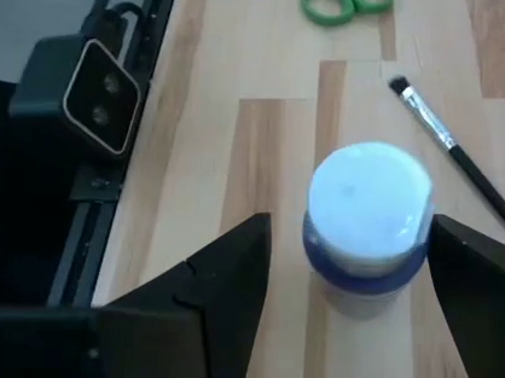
Measure the sideways offset of the thin dark-handled paintbrush at [465, 169] from the jaws. Answer in millimeters. Format: JSON Count right as positive.
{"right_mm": 61}
Question for the scene: gripper goes 100mm ahead in its facing direction — is the thin dark-handled paintbrush at [465, 169] still beyond it? Format: JSON
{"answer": false}
